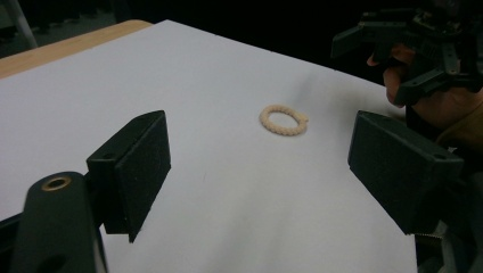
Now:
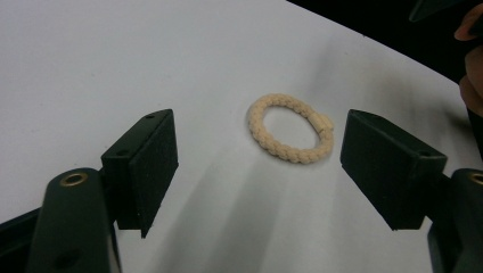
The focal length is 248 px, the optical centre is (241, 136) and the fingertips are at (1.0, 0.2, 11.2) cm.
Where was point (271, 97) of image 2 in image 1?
[272, 106]
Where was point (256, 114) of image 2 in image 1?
[264, 115]
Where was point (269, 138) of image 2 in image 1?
[271, 124]
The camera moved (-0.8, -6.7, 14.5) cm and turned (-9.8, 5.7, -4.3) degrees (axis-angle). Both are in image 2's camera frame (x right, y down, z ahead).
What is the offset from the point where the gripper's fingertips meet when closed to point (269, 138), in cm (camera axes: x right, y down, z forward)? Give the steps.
In image 1: (271, 124)
Lens distortion: small
Without the rotation = (271, 124) rotated by (9.8, -5.7, 4.3) degrees = (249, 82)
Disparity in y = 82 - 138 = -56 px
Pixels from centre = 82 - 136 = -54 px
Depth = (focal length * move down - pixels from centre * move ahead) / disparity = (248 * (-6.7) - (-54) * 14.5) / (-56) = (-1661.6 - (-783)) / (-56) = -878.6 / (-56) = 15.7 cm
Right of the camera = (x - centre x) * depth / focal length = (269 - 241) * 15.7 / 248 = 1.8 cm
Down from the camera = (y - centre y) * depth / focal length = (138 - 136) * 15.7 / 248 = 0.1 cm
From the fingertips = (right, down, depth) - fingertips = (1.8, 0.1, 15.7) - (1.0, 0.2, 11.2) = (0.8, -0.1, 4.5) cm
Between the fingers? no
